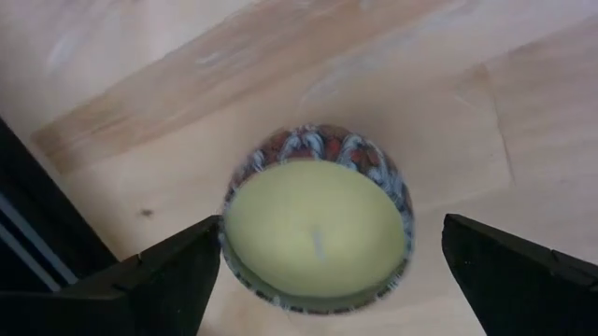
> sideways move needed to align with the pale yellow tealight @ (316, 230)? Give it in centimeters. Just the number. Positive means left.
0.5
